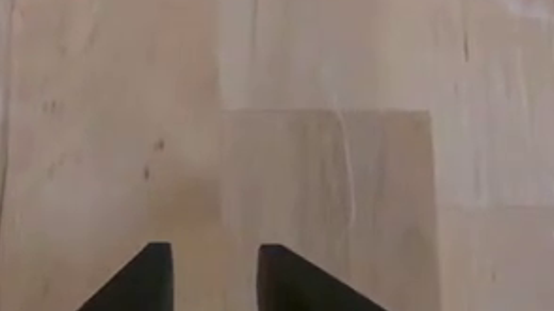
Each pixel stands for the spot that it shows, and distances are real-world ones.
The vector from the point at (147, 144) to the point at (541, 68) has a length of 3.3 inches.
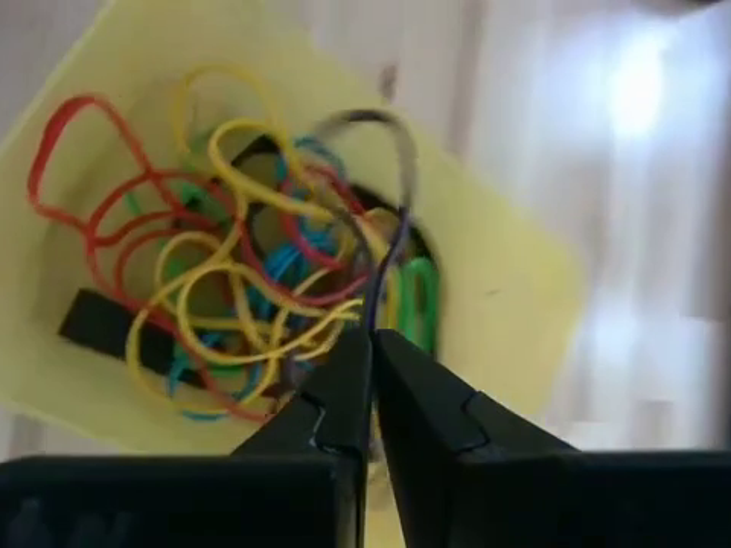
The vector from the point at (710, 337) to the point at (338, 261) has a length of 10.9 inches.
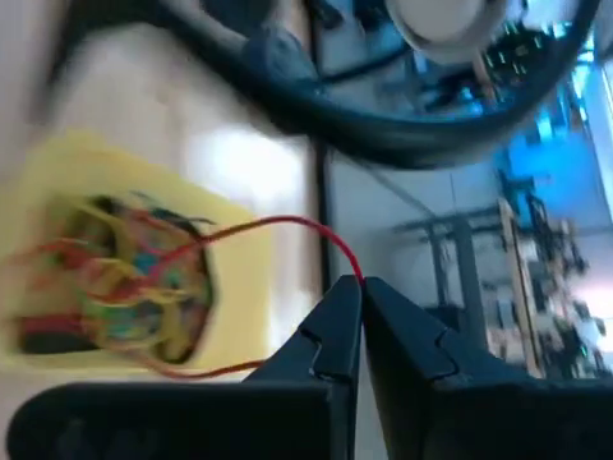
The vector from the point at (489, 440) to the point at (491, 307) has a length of 138.4 inches.
